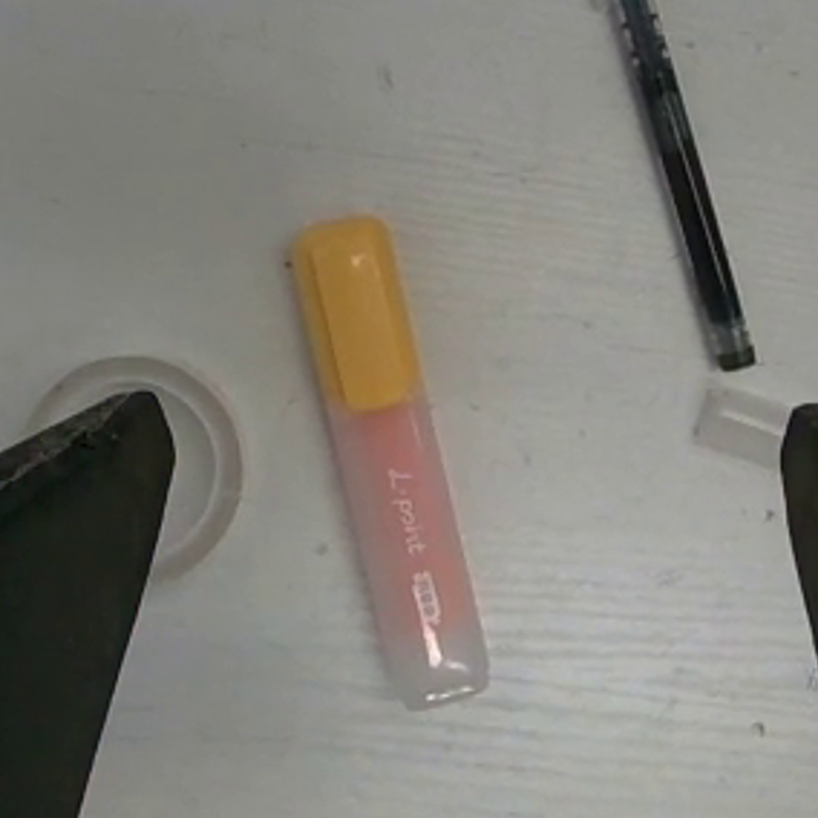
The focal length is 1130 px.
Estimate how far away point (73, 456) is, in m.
0.12
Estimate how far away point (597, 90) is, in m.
0.29
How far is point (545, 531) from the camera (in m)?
0.29
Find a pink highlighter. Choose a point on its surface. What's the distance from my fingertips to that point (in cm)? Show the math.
Where the fingertips would meet: at (470, 426), depth ≈ 14.9 cm
Pink highlighter: at (384, 462), depth ≈ 26.7 cm
Forward = object depth − fingertip depth = 26.7 − 14.9 = 11.8 cm
Right of the fingertips ≈ -2.5 cm
Down from the fingertips ≈ 2.2 cm
Total distance = √(forward² + right² + down²) = √(11.8² + (-2.5)² + 2.2²) = 12.3 cm
